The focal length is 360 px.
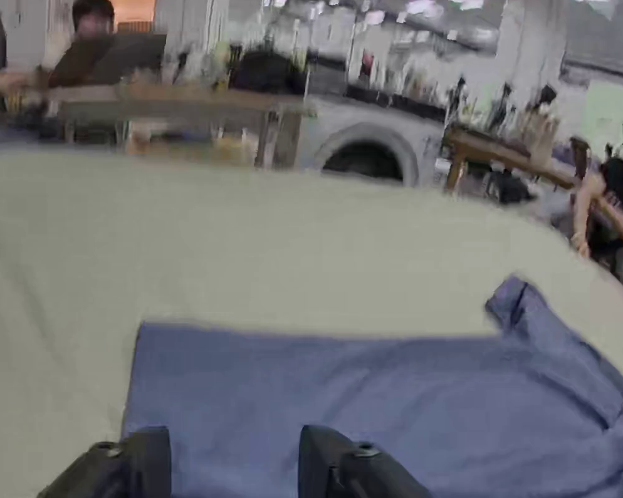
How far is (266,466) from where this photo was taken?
0.721 feet

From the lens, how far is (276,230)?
591 mm

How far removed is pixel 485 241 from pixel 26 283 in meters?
0.89

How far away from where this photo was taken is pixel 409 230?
742 mm

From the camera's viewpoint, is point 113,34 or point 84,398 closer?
point 84,398

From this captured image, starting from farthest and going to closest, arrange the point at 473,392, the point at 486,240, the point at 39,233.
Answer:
the point at 486,240
the point at 39,233
the point at 473,392

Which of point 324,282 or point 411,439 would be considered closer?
point 411,439

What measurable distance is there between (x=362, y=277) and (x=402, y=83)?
112.4cm

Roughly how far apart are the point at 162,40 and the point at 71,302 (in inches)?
51.50

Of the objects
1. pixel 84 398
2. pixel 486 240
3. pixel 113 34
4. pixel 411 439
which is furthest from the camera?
pixel 113 34

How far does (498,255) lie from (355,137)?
0.75m

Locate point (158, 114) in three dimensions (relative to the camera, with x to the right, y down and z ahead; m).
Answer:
(-0.502, -0.471, 1.090)

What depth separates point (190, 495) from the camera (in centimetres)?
18.4

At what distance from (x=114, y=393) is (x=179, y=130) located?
1.77 m

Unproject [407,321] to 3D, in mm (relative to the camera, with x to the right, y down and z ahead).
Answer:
(122, 87, 435)

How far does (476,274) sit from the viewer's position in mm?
623

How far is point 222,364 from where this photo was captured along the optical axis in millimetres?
297

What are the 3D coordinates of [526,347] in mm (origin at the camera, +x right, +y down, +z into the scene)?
(292, 121, 418)

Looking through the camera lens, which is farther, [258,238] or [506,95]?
[506,95]

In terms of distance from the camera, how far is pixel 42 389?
212 millimetres

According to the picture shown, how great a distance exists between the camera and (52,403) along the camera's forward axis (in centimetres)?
20.7

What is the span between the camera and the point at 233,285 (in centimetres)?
41.5

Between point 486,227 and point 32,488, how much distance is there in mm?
1050
